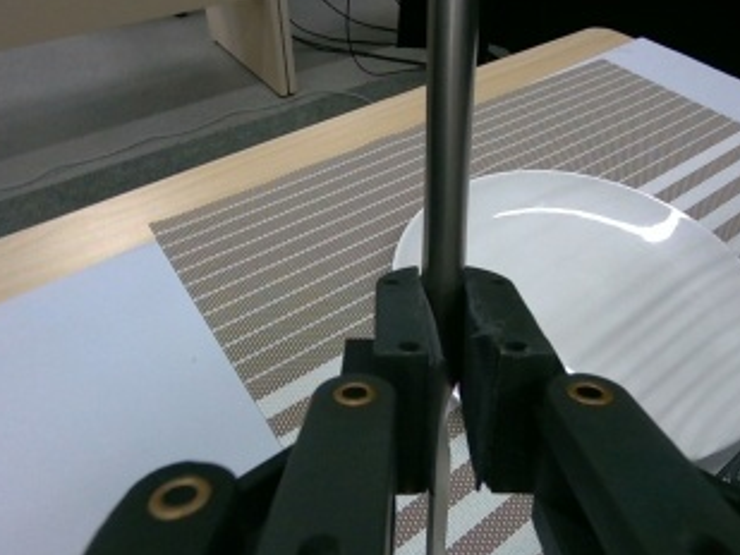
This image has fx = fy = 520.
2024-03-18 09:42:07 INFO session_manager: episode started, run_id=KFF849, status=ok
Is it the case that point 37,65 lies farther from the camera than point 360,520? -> Yes
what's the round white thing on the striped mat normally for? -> it's a plate, normally used for serving or eating food.
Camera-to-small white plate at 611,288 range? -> The depth is 28.7 cm.
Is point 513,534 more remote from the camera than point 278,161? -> No
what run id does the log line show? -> the run id is KFF849.
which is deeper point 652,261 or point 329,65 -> The more distant is point 329,65.
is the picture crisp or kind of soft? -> a bit soft and grainy
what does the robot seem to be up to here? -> holding a metal utensil-like object at a table setting
